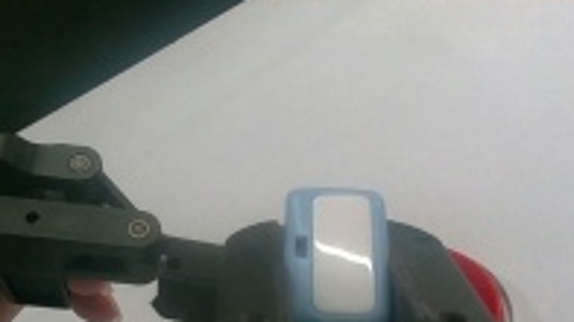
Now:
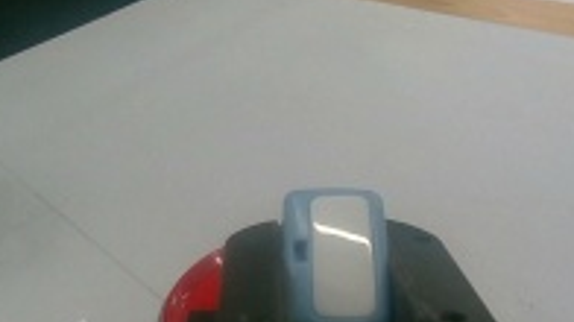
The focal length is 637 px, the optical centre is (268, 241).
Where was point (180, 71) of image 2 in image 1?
[256, 87]
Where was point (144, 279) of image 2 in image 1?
hidden
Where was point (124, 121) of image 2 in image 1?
[207, 143]
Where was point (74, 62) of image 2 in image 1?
[150, 91]
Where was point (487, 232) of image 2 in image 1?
out of view
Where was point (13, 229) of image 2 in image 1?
hidden
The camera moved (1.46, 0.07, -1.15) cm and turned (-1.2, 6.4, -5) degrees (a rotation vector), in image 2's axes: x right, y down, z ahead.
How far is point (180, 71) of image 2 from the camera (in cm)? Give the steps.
Match in image 1: (256, 87)
Lens distortion: small
Corrected for the turn = (256, 87) rotated by (1.2, -6.4, 5) degrees = (199, 68)
Disparity in x = 199 - 180 = 19 px
Pixels from centre = 199 - 268 = -69 px
Depth = (focal length × move right - pixels from centre × move ahead) / disparity = (637 × 1.46 - (-69) × (-1.15)) / 19 = (930.02 - 79.35) / 19 = 850.67 / 19 = 44.8 cm
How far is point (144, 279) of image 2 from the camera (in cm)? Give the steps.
Match in image 1: hidden, so can't triangulate
Depth ≈ 27.8 cm
